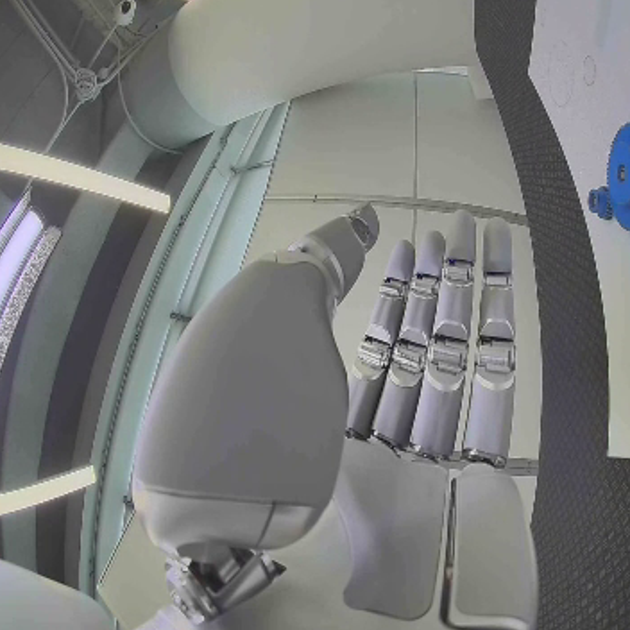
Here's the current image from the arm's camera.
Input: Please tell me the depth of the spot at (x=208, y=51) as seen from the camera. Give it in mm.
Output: 988 millimeters
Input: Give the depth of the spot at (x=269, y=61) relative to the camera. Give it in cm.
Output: 105.9 centimeters
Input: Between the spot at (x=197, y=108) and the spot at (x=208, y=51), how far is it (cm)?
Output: 39.7 centimeters
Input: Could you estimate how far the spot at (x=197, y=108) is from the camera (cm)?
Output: 132.6 centimeters
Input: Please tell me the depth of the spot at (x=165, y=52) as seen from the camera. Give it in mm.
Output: 980 millimeters
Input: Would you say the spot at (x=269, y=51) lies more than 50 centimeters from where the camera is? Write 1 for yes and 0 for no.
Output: 1
